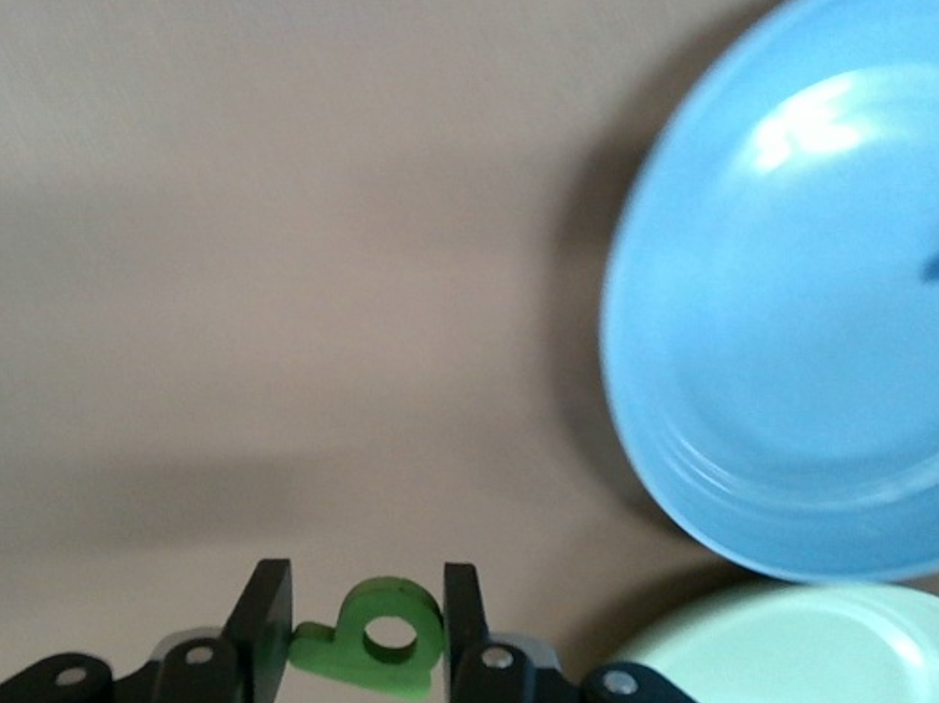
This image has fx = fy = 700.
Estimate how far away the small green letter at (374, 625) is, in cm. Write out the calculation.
Real size ≈ 2.4 cm
Edges: (358, 685), (388, 577)
Size in the image = √((388 − 358)² + (685 − 577)²) = 112 px
Distance = focal length × real size ÷ size in the image = 700 × 2.4 ÷ 112 = 15.0 cm
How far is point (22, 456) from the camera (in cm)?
22.7
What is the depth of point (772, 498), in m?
0.247
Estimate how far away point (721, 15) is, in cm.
20.6
